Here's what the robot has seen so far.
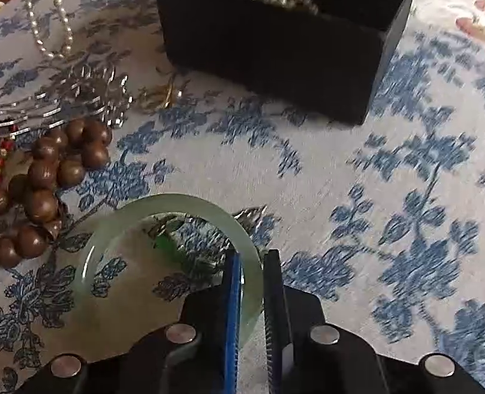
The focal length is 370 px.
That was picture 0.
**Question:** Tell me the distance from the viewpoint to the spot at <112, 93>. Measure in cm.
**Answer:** 20.1 cm

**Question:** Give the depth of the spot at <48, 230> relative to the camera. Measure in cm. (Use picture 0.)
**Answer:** 13.5 cm

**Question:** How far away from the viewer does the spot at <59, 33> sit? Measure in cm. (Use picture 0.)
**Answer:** 24.9 cm

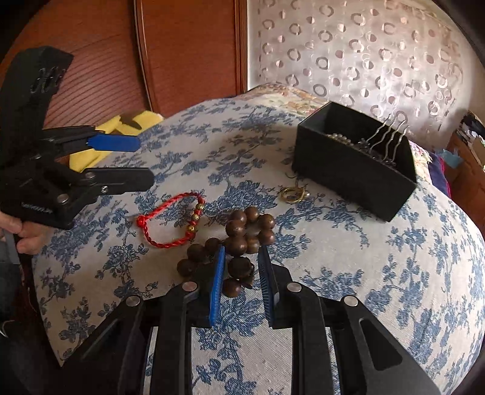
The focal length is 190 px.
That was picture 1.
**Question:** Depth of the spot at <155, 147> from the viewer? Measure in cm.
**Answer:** 24.4 cm

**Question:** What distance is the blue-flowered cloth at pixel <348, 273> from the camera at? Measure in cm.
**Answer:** 12.2 cm

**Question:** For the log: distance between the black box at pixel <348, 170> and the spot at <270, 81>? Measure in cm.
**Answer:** 220.5 cm

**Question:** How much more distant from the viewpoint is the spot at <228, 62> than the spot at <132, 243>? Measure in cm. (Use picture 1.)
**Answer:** 80.5 cm

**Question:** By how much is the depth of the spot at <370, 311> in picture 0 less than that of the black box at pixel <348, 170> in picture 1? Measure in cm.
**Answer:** 2.0 cm

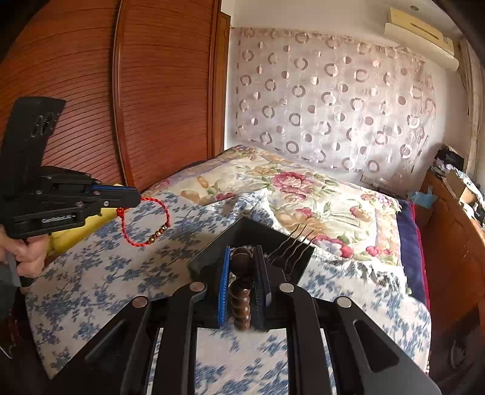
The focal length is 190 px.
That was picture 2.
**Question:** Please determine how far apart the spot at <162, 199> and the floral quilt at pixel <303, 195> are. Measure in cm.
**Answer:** 79.6 cm

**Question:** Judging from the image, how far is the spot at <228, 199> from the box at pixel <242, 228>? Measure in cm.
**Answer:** 57.6 cm

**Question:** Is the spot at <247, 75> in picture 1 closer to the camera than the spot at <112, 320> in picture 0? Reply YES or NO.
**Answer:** NO

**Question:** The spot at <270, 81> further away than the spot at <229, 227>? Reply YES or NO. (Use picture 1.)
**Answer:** YES

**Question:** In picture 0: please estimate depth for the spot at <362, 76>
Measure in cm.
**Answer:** 15.5 cm

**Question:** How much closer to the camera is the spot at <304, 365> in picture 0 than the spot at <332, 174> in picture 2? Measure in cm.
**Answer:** 179.1 cm

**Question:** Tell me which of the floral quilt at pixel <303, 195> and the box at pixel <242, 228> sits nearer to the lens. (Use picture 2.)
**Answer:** the box

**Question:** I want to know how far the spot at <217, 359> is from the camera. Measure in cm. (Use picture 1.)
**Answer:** 8.9 cm

